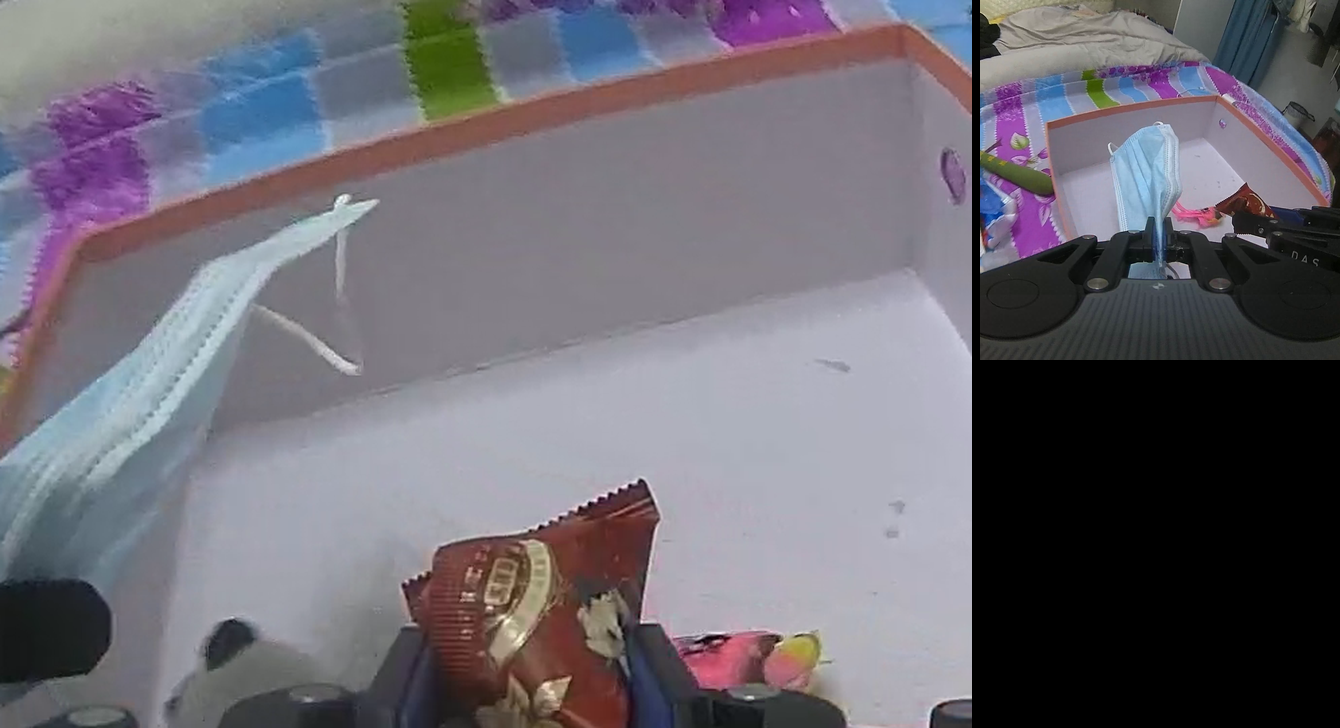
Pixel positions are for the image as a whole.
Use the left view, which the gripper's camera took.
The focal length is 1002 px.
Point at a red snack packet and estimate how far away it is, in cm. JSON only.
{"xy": [539, 621], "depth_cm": 13.4}
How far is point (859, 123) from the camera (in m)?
0.362
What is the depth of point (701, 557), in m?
0.334
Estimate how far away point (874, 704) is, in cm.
27.8
